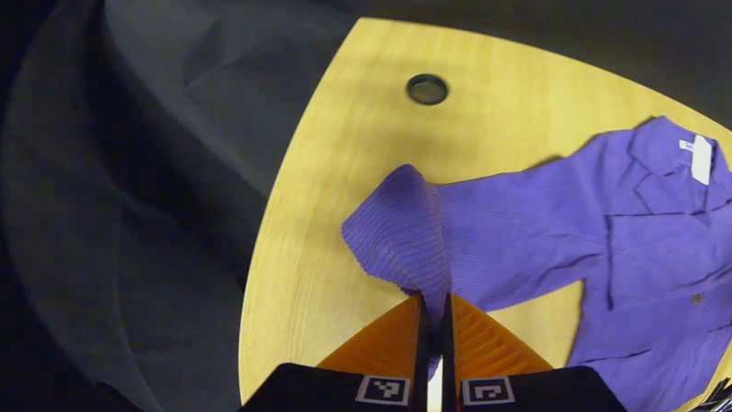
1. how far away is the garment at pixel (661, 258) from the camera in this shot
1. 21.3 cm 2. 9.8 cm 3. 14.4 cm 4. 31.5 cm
1
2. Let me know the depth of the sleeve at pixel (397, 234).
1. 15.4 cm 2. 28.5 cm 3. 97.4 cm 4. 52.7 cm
1
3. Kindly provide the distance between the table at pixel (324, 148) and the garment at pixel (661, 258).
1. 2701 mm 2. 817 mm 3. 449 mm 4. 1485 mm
3
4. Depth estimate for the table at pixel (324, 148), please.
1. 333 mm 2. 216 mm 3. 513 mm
1
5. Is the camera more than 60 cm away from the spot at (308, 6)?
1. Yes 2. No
2
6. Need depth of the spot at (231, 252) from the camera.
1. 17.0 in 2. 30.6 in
2
